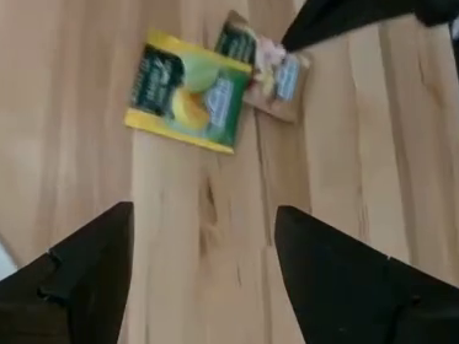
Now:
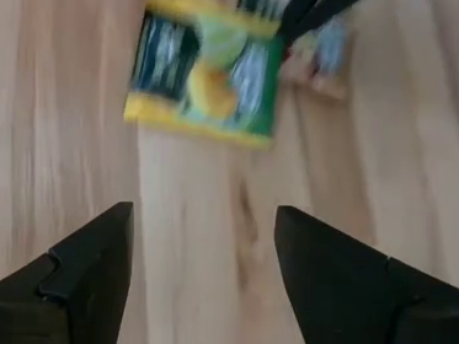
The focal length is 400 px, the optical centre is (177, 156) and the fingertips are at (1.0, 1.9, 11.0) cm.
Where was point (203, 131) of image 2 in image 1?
[182, 138]
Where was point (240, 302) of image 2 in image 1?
[200, 269]
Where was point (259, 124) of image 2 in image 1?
[225, 136]
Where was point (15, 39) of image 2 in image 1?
[52, 66]
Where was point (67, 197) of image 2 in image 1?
[79, 180]
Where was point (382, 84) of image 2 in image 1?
[330, 111]
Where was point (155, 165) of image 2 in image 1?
[144, 160]
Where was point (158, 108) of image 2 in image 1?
[149, 120]
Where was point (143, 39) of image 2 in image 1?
[141, 68]
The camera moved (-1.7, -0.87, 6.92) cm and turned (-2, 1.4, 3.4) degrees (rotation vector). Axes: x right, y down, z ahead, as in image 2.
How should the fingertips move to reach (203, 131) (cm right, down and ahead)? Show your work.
In image 1: (182, 138)
Lens distortion: small
Without the rotation = (182, 138) rotated by (2, -1.4, -3.4) degrees = (171, 124)
Shift in x = 171 - 203 = -32 px
Pixels from centre = 171 - 177 = -6 px
Depth = (focal length × move right - pixels from centre × move ahead) / shift = (400 × (-1.7) - (-6) × 6.92) / (-32) = (-680 - (-41.52)) / (-32) = -638.48 / (-32) = 20.0 cm
Right of the camera = (x - centre x) × depth / focal length = (203 - 177) × 20.0 / 400 = 1.3 cm
Down from the camera = (y - centre y) × depth / focal length = (131 - 156) × 20.0 / 400 = -1.2 cm
Offset = (right, down, depth) - fingertips = (1.3, -1.2, 20.0) - (1.0, 1.9, 11.0) = (0.3, -3.1, 9.0) cm
Between the fingers? no
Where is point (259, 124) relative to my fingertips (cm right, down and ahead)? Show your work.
In image 1: (225, 136)
Lens distortion: small
Without the rotation = (225, 136) rotated by (2, -1.4, -3.4) degrees = (214, 120)
Shift in x = 214 - 259 = -45 px
Pixels from centre = 214 - 177 = 37 px
Depth = (focal length × move right - pixels from centre × move ahead) / shift = (400 × (-1.7) - 37 × 6.92) / (-45) = (-680 - 256.04) / (-45) = -936.04 / (-45) = 20.8 cm
Right of the camera = (x - centre x) × depth / focal length = (259 - 177) × 20.8 / 400 = 4.3 cm
Down from the camera = (y - centre y) × depth / focal length = (124 - 156) × 20.8 / 400 = -1.7 cm
Offset = (right, down, depth) - fingertips = (4.3, -1.7, 20.8) - (1.0, 1.9, 11.0) = (3.3, -3.6, 9.8) cm
Between the fingers? no
